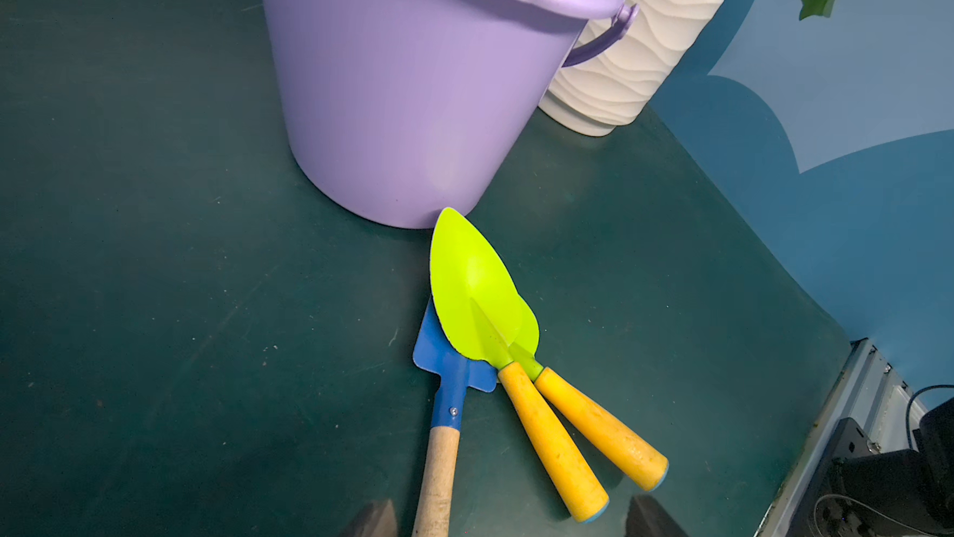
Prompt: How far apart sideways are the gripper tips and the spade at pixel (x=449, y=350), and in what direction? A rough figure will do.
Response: 0.04 meters left

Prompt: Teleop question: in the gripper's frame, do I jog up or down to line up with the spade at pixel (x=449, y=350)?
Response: down

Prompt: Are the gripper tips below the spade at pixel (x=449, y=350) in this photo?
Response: yes

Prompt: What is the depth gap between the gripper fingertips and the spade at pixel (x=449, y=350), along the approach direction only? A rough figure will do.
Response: 0.13 meters

